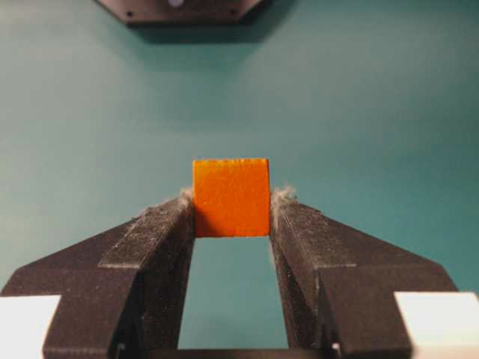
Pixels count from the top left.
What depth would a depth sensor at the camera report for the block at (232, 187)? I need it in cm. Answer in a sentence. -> The block at (232, 187) lies at roughly 15.6 centimeters from the camera.
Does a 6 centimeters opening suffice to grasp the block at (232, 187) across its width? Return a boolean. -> True
